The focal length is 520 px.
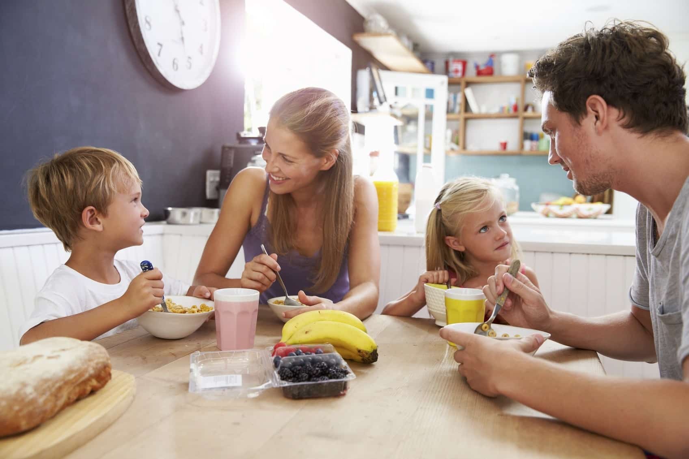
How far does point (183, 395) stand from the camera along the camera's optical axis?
0.83 metres

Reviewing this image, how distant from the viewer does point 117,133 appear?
7.44ft

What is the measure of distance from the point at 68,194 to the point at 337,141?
2.60 ft

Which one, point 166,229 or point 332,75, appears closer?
point 166,229

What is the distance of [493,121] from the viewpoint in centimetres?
712

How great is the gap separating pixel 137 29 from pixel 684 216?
7.29 feet

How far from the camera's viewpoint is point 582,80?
40.8 inches

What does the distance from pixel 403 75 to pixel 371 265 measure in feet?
14.9

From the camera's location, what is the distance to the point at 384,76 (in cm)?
571

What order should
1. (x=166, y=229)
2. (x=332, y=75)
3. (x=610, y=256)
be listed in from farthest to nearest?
(x=332, y=75) → (x=166, y=229) → (x=610, y=256)

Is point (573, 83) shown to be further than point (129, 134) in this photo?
No

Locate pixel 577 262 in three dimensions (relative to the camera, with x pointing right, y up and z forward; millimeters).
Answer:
(948, -134, 2129)

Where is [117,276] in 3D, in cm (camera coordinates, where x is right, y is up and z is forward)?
(-64, -13, 147)

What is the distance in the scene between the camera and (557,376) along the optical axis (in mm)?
778

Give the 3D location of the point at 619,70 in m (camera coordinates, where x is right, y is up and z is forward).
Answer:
(0.53, 0.31, 1.01)

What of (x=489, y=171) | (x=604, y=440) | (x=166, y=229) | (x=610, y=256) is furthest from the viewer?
(x=489, y=171)

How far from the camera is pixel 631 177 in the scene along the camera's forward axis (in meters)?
1.04

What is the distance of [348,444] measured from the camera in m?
0.68

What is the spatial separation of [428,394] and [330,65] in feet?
14.3

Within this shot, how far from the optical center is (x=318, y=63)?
4715mm

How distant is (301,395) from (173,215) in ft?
6.27

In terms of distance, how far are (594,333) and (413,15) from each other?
15.9 ft

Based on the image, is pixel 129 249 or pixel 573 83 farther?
pixel 129 249
